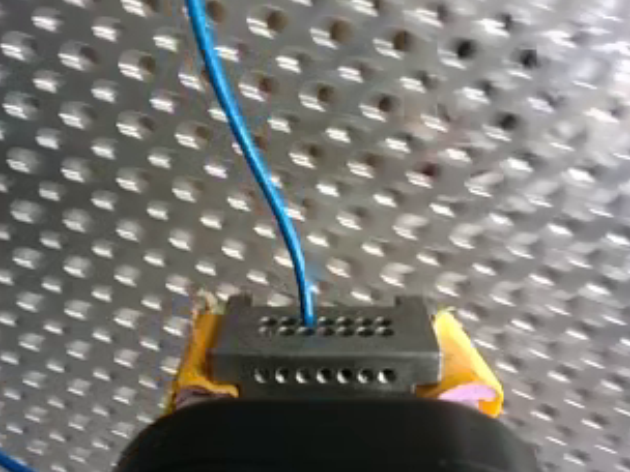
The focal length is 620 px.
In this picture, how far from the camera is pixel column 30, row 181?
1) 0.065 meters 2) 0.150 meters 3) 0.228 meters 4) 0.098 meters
3
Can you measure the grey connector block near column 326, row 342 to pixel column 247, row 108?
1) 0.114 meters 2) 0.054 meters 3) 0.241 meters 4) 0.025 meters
1
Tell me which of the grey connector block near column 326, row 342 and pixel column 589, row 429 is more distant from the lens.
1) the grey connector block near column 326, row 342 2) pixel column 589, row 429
2
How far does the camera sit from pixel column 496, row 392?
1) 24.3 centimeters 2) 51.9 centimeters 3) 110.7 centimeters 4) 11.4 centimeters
4
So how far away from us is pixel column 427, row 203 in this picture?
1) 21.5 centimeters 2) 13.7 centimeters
1
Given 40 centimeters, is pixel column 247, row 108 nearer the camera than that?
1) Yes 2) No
1
